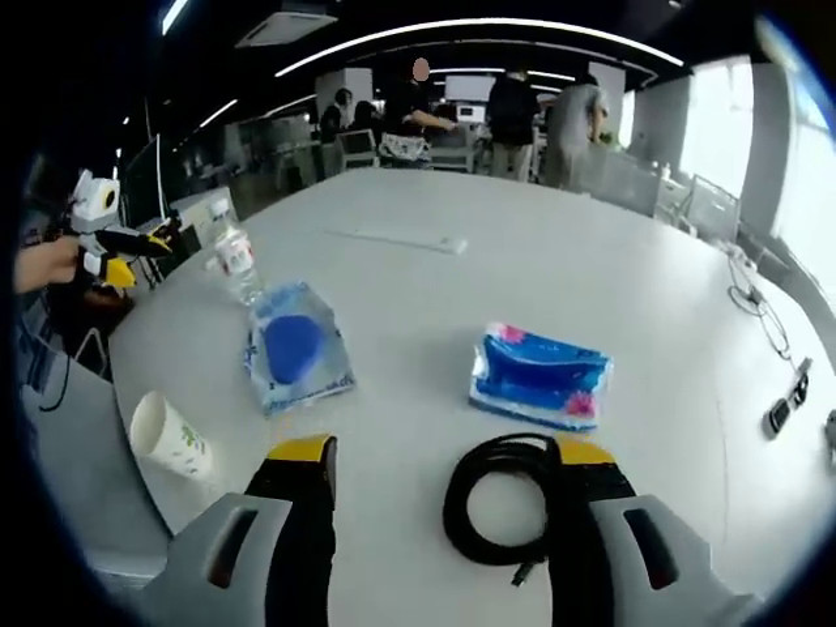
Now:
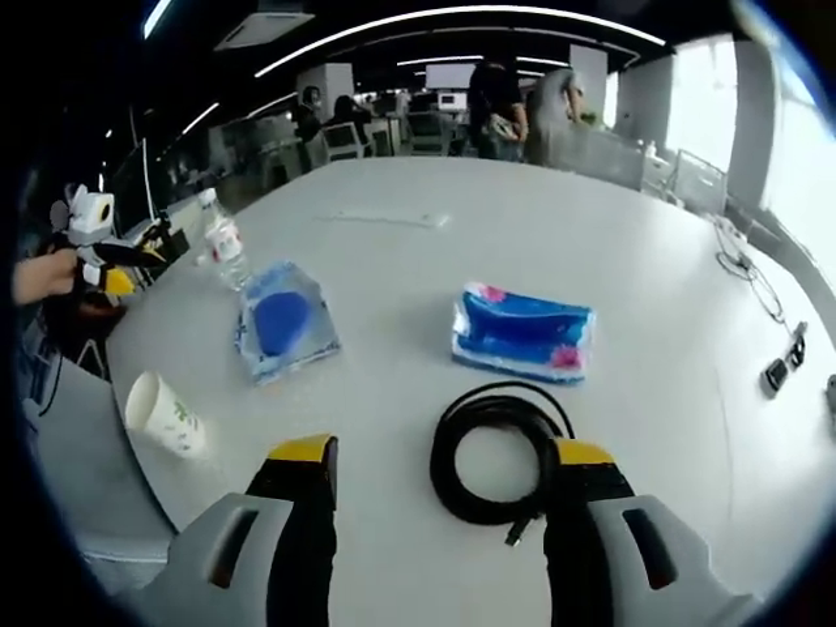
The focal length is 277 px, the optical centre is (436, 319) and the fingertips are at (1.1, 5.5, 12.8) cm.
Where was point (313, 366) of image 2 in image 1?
[327, 401]
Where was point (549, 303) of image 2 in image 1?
[566, 346]
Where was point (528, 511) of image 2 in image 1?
[534, 554]
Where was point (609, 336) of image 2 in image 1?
[623, 379]
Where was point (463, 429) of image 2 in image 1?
[477, 473]
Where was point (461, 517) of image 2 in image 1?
[470, 558]
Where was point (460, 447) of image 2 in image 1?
[473, 491]
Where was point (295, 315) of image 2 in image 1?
[308, 342]
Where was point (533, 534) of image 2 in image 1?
[536, 575]
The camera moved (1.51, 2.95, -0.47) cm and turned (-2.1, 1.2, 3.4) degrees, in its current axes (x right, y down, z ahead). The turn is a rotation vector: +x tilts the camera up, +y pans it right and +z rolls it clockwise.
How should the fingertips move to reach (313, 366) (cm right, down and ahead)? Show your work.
Same point in image 1: (327, 401)
Lens distortion: too large to triangulate
Depth by eye ≈ 26.4 cm
Right of the camera ≈ -12.7 cm
Down from the camera ≈ 4.9 cm
From the fingertips = (right, down, depth) − fingertips = (-12.7, 4.9, 26.4) − (1.1, 5.5, 12.8) = (-13.8, -0.6, 13.6) cm
Between the fingers? no
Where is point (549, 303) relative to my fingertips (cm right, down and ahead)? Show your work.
Same point in image 1: (566, 346)
Lens distortion: too large to triangulate
Depth by eye ≈ 30.4 cm
Right of the camera ≈ 13.2 cm
Down from the camera ≈ -1.8 cm
From the fingertips = (right, down, depth) − fingertips = (13.2, -1.8, 30.4) − (1.1, 5.5, 12.8) = (12.1, -7.3, 17.6) cm
Between the fingers? no
